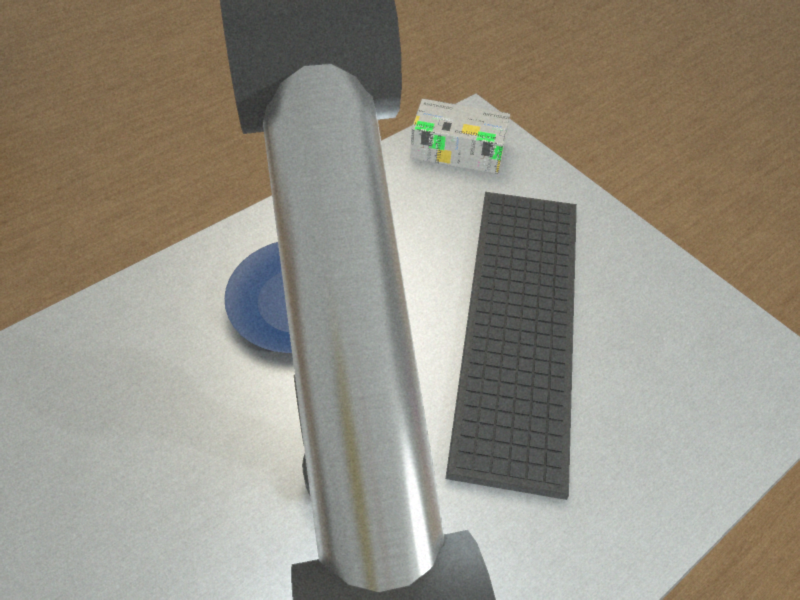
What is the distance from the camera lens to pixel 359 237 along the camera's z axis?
27.4 cm

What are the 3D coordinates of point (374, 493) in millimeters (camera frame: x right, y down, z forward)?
(-9, 70, 254)

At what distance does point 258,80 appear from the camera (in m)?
0.286

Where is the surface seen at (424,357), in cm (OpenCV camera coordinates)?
(3.0, 6.9, 85.4)

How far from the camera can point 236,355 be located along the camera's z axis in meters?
0.849

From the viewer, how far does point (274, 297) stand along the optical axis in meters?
0.897

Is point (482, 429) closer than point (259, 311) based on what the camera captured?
Yes

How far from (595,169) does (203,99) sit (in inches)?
50.37

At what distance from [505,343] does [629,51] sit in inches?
81.52

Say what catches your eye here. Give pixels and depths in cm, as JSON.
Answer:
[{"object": "keyboard", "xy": [518, 350], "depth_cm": 84.7}]

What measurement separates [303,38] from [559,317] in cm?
64.9

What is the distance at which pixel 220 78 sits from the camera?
239.2 centimetres

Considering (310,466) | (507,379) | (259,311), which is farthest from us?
(259,311)

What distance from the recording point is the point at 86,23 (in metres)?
2.564

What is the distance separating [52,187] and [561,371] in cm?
177.1

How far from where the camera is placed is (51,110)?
226.9 centimetres

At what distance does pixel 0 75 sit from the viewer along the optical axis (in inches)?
93.29

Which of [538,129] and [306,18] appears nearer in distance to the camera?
[306,18]
